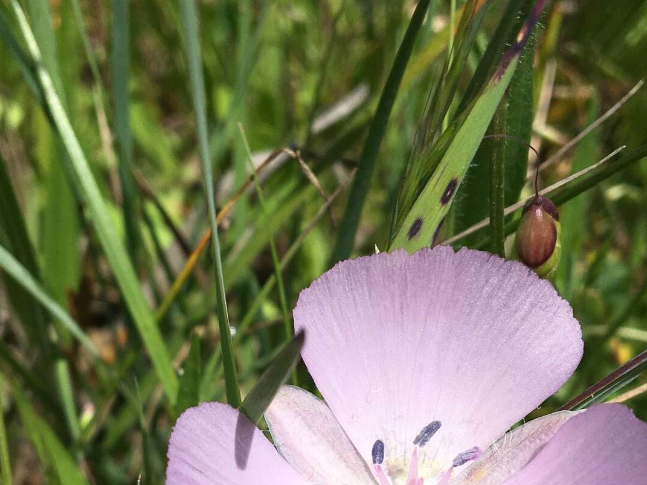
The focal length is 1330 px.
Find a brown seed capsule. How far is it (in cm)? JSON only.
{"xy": [539, 236], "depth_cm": 11.2}
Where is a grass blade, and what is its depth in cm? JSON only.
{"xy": [103, 222], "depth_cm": 12.8}
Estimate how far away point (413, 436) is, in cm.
12.6
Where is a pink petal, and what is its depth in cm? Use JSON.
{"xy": [434, 347], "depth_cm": 12.1}
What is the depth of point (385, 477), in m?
0.123
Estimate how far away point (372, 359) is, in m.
0.121
